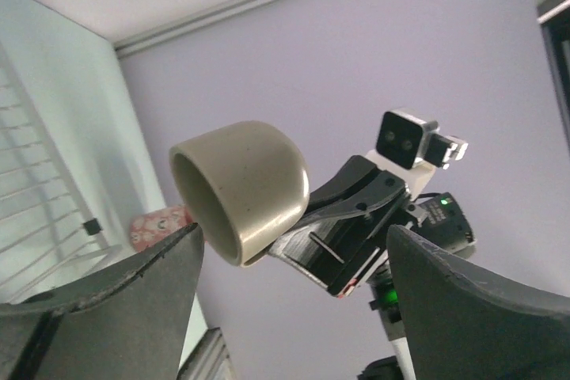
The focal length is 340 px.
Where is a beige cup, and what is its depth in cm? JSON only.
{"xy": [238, 165], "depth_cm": 15.1}
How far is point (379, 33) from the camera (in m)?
0.77
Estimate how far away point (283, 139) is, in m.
0.17
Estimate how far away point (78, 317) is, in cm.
6.3
